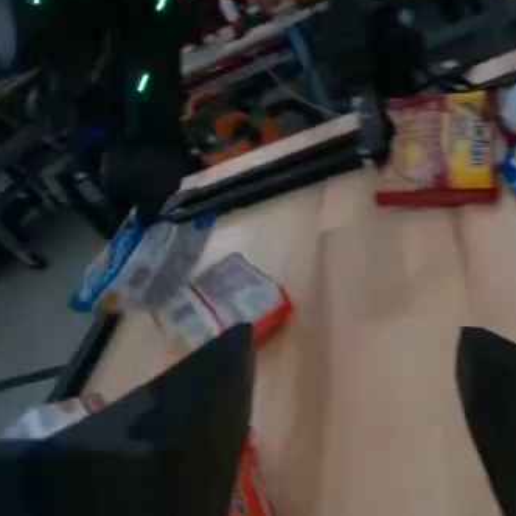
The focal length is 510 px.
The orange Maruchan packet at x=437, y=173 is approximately 10.5cm in width.
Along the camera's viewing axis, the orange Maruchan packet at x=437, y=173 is 47.8cm out.
